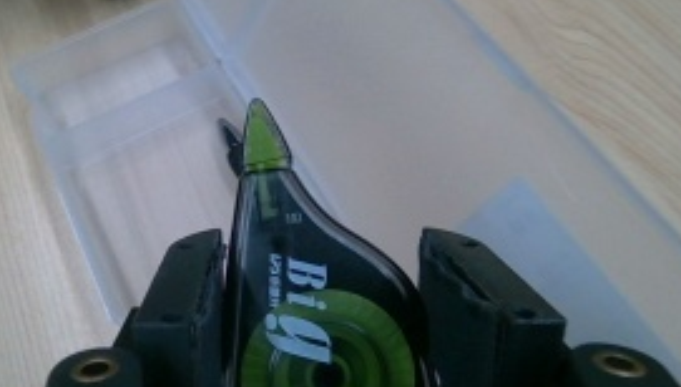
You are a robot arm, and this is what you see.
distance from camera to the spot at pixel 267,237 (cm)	9.0
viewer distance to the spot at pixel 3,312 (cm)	17.2
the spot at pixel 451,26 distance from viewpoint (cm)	24.3
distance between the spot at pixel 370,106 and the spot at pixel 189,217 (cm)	8.3
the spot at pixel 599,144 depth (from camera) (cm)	21.8
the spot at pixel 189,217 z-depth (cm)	19.4
